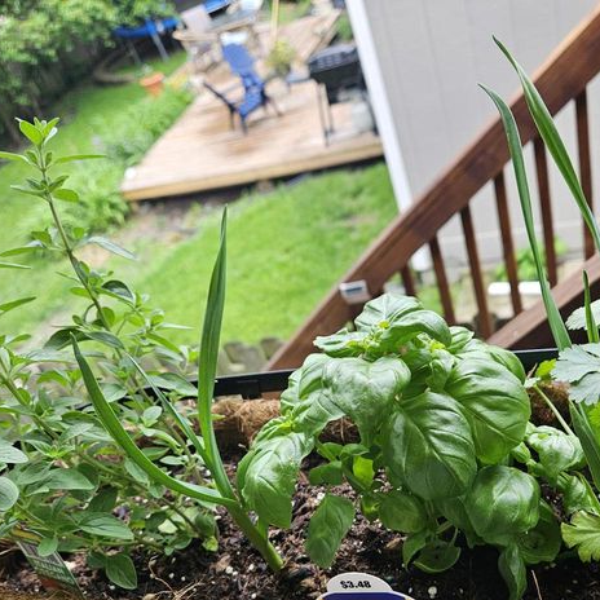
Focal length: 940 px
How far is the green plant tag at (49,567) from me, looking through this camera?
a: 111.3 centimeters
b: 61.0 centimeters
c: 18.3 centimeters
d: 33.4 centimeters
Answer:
b: 61.0 centimeters
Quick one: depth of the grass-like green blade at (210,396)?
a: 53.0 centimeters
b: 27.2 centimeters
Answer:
a: 53.0 centimeters
